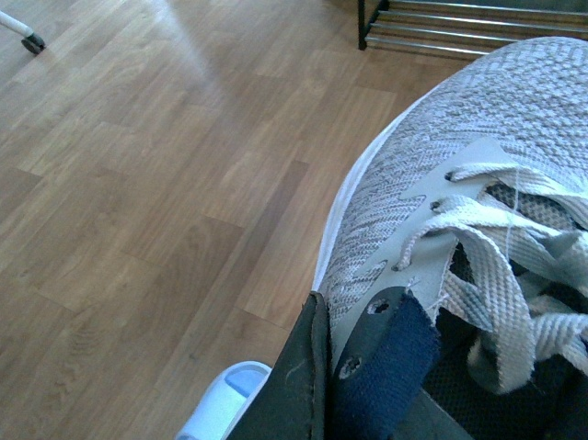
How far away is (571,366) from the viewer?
0.075 metres

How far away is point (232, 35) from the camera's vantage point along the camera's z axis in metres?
1.109

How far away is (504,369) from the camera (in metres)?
0.076

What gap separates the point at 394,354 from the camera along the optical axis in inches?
2.49

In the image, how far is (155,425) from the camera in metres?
0.552

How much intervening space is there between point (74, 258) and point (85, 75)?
26.69 inches

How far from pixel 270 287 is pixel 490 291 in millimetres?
555

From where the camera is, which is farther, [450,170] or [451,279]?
[450,170]

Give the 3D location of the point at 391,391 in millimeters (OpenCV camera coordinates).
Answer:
(16, 28, 60)

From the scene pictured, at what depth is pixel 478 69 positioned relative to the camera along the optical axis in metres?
0.145

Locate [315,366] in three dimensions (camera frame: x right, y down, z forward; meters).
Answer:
(0.004, 0.028, 0.071)

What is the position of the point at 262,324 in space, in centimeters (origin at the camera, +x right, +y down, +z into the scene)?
(-5.0, 16.8, 58.6)

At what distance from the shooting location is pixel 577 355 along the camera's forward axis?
7.0 centimetres

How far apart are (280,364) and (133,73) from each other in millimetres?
1202

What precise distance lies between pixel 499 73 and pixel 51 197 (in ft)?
3.138

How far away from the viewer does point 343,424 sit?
60mm

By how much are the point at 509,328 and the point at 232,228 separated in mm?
652

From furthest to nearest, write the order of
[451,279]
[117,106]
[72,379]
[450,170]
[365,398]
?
[117,106], [72,379], [450,170], [451,279], [365,398]

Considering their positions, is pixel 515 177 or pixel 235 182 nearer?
pixel 515 177

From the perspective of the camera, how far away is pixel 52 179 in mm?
881

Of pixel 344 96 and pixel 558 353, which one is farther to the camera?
pixel 344 96

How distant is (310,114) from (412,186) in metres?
0.755

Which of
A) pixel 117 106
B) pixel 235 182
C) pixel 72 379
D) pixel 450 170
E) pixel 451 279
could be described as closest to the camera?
pixel 451 279
